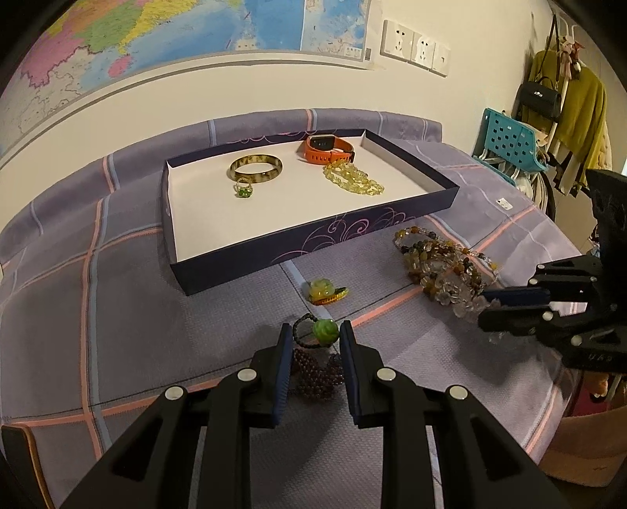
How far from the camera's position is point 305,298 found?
0.517 feet

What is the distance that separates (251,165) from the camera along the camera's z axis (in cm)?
27.0

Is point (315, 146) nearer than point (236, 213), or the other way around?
point (236, 213)

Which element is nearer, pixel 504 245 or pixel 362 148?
pixel 504 245

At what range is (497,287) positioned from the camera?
180mm

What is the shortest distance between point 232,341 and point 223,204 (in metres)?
0.140

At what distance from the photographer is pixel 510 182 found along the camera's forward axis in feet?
1.999

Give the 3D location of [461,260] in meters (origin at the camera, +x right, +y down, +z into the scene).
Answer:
(0.136, -0.009, 0.191)

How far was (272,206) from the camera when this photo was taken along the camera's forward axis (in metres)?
0.219

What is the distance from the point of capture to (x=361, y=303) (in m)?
0.159

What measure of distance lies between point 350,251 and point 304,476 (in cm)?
16.0

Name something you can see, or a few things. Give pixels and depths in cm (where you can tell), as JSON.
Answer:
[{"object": "bangle", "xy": [255, 168]}, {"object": "green ring", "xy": [243, 191]}, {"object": "yellow flower charm", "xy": [323, 292], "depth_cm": 15.2}, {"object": "cardboard box", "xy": [580, 443]}, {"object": "green bead", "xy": [325, 331], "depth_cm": 12.5}, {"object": "purple checked cloth", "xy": [117, 313], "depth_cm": 12.9}]

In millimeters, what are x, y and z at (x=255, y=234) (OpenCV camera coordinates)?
(-49, -30, 192)

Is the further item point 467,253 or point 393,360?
point 467,253

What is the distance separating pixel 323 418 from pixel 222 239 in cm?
15.1

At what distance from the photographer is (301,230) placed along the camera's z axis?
0.159m

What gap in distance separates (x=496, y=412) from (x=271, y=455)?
0.144m

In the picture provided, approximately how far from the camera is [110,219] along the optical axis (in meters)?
0.190
